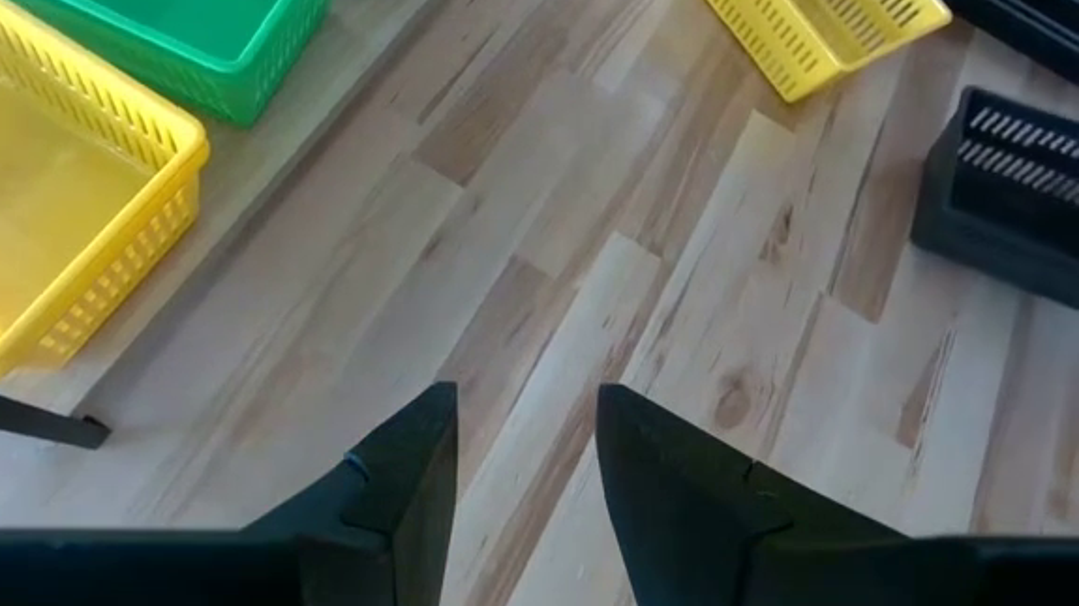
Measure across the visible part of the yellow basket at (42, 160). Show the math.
Real size ≈ 12.7 cm
Edges: (43, 25), (43, 364)
Size in the image = 364 − 25 = 339 px
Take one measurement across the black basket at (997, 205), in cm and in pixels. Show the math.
Real size ≈ 11.6 cm
Edges: (988, 273), (1043, 113)
Size in the image = √((1043 − 988)² + (273 − 113)²) = 169 px
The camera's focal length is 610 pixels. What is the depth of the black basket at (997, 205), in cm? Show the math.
Distance from the camera = focal length × real size ÷ size in the image = 610 × 11.6 ÷ 169 = 41.9 cm
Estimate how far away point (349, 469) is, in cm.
7.2
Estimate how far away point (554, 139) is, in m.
0.385
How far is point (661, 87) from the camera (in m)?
0.414
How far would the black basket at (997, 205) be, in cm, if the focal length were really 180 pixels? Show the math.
Distance from the camera = focal length × real size ÷ size in the image = 180 × 11.6 ÷ 169 = 12.4 cm
